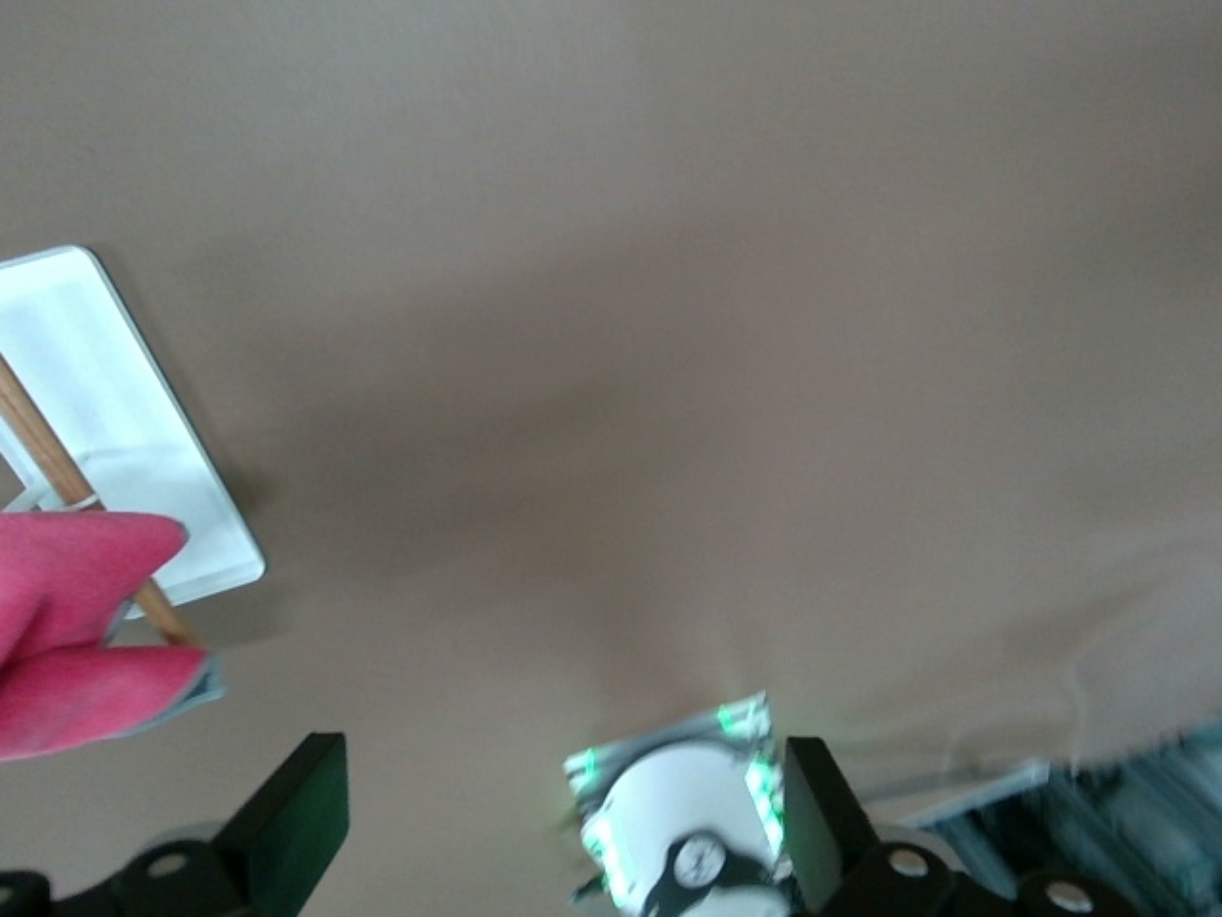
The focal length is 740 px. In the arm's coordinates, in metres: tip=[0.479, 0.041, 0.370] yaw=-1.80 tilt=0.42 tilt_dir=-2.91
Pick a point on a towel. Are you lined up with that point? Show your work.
Towel: pixel (73, 640)
Going straight down, the gripper lands at: (486, 314)
Error right in the picture ≈ -0.233 m
Error up in the picture ≈ -0.118 m
Picture right, in the arm's axes = (cos(yaw), sin(yaw)) = (cos(-1.80), sin(-1.80)) = (-0.227, -0.974)
Picture up, in the arm's axes = (-sin(yaw), cos(yaw)) = (0.974, -0.227)
Move = error right · picture right + error up · picture up = -0.233 · (-0.227, -0.974) + (-0.118) · (0.974, -0.227) = (-0.062, 0.254) m
Target = tip + move = (0.479, 0.041) + (-0.062, 0.254) = (0.417, 0.295) m
Distance to move = √((-0.062)² + 0.254²) = 0.261 m
Lined up (within 0.02 m)? 0.261 ≥ 0.02, so no
